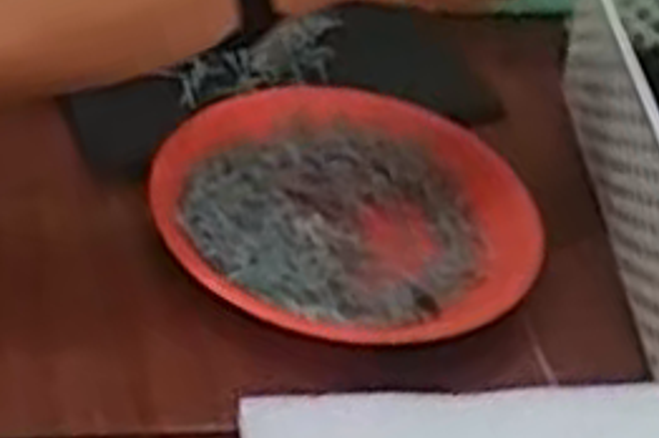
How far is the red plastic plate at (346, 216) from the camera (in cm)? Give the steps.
Edges: (148, 177), (545, 257)
Real size: about 20.7 cm
Size in the image = sqrt((545 - 148)^2 + (257 - 177)^2) = 405 px
Focal length: about 1580 px
Depth = focal length * real size / size in the image = 1580 * 20.7 / 405 = 80.8 cm
